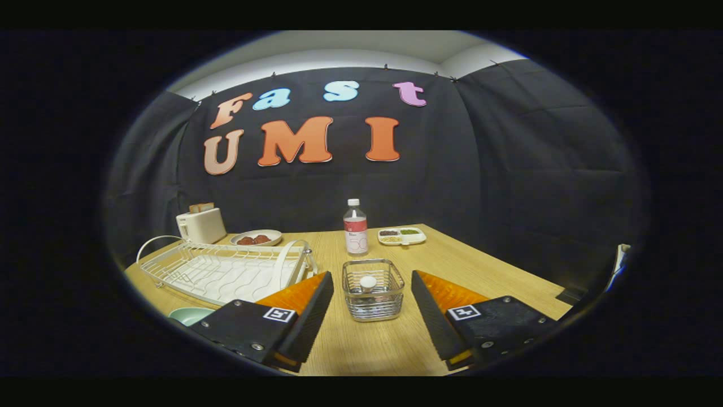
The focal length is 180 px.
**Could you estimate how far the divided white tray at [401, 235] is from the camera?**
61.2 centimeters

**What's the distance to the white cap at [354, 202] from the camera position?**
46.6 centimeters

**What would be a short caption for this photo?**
Gripper over a kitchen-themed tabletop

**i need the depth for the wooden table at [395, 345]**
17.3 centimeters

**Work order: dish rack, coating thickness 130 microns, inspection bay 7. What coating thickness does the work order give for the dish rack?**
The work order gives a coating thickness of 130 microns.

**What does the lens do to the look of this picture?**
It gives a wide, curved fisheye view with black around the edges.

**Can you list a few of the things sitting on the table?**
Toaster, dish rack, bottle, clear container, divided dish

